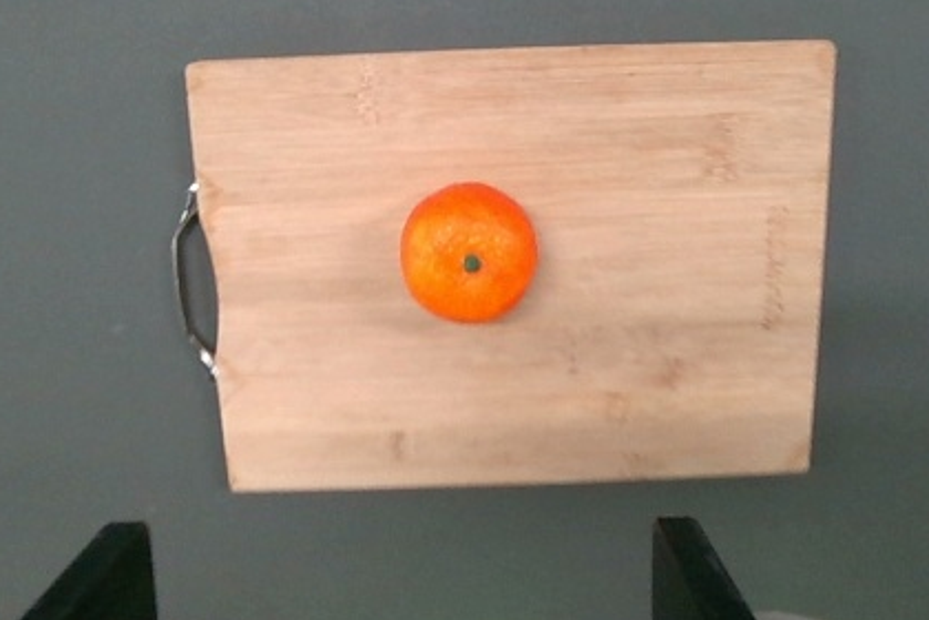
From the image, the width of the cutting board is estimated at 323 millimeters.
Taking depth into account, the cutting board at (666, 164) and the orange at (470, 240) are 118 millimeters apart.
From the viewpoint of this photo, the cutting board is 444 millimeters away.
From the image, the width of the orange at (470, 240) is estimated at 64 millimeters.
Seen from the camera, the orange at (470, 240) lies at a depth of 400 millimeters.
